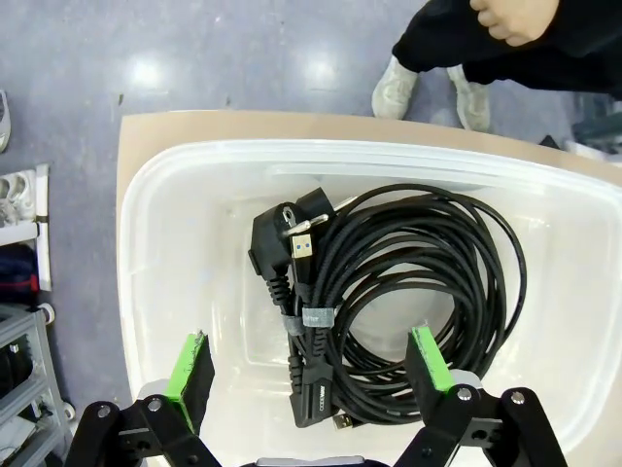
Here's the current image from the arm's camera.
> Could you estimate how far the spot at (315, 104) is from the camera? Round it.
around 110 cm
> Depth of the spot at (542, 366) from the viewer? Round it.
around 26 cm
> quick q: the spot at (156, 80) under 200 cm from the cam?
yes
